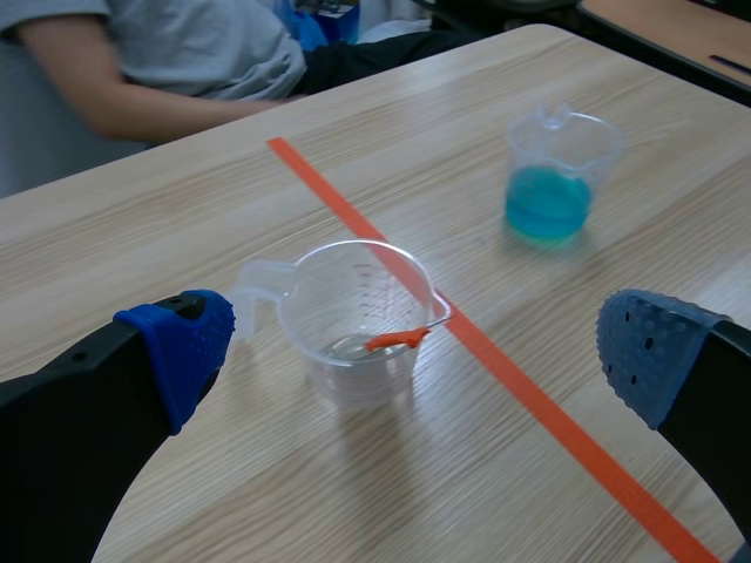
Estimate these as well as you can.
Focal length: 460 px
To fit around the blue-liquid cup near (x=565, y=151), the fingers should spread 8 cm.
